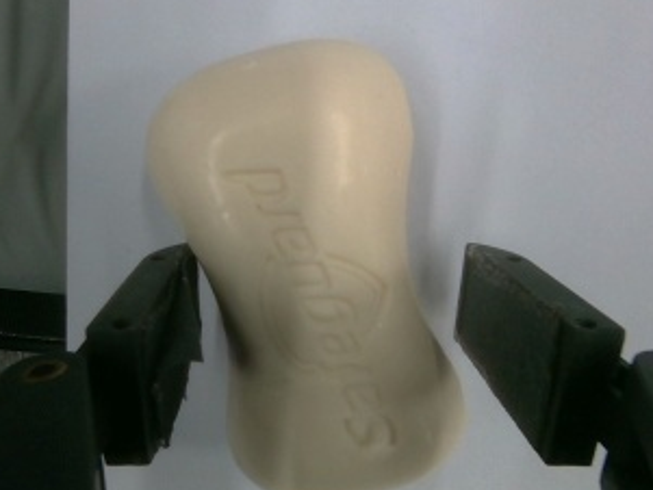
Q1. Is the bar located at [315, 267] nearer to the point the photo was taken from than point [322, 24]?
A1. yes

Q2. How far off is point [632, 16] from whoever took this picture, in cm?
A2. 10.9 cm

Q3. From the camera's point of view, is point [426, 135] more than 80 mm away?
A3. yes

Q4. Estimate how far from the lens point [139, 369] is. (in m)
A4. 0.067 m

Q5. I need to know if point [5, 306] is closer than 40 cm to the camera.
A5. yes

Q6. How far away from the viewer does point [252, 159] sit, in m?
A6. 0.081 m

